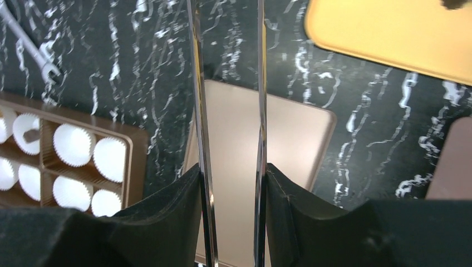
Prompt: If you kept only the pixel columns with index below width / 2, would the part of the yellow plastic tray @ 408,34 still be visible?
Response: no

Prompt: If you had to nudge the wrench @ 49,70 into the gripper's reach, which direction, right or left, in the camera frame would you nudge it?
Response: right

